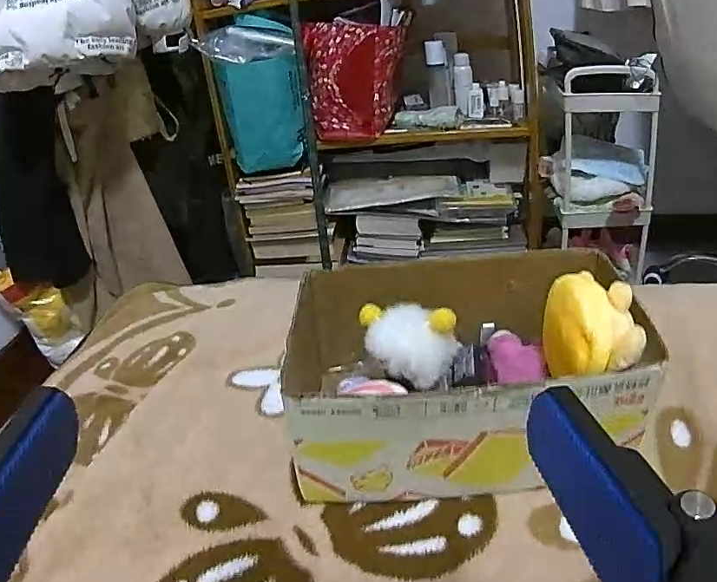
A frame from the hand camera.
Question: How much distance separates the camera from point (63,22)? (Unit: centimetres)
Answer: 68.1 cm

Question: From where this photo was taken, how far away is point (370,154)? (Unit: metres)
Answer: 1.160 m

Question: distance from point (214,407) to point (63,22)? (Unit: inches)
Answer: 26.4 in

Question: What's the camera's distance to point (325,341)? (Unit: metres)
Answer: 0.450 m

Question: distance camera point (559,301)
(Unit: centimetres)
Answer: 33.4 cm

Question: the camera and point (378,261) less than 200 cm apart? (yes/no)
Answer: yes

